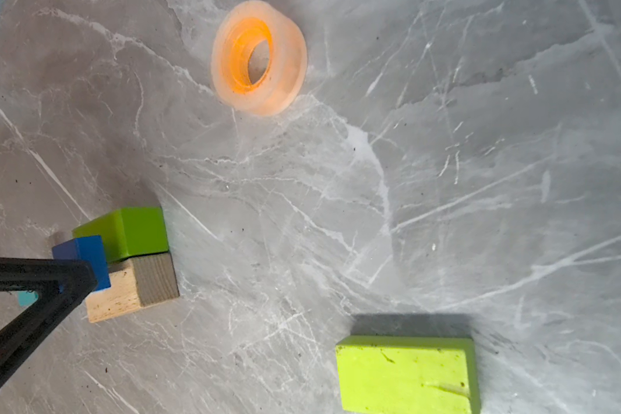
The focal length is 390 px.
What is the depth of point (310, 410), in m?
0.213
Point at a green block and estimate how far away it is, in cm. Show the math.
Location: (402, 377)
Endpoints: (339, 380), (477, 383)
Apparent size = sqrt((477 - 339)^2 + (383 - 380)^2) = 138 px
Real size: about 6.2 cm
Depth = focal length * real size / apparent size = 390 * 6.2 / 138 = 17.5 cm
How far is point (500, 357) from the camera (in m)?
0.163
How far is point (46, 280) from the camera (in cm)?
20.1
